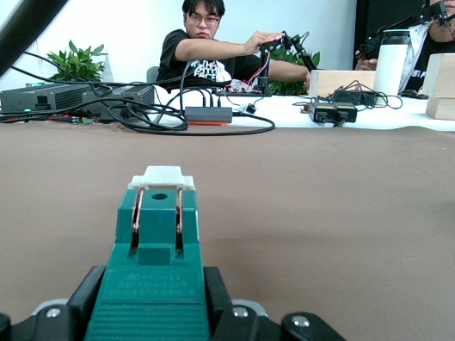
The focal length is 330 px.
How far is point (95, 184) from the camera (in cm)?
33.4
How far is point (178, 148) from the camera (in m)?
0.47
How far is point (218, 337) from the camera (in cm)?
9.7
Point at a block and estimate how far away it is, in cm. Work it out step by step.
Position in the image: (439, 84)
Opposite edges: (438, 54), (438, 96)
Apparent size = 96 - 54 = 42 px
True size ~ 9.7 cm
Distance from the camera = focal length * true size / apparent size = 330 * 9.7 / 42 = 76.2 cm
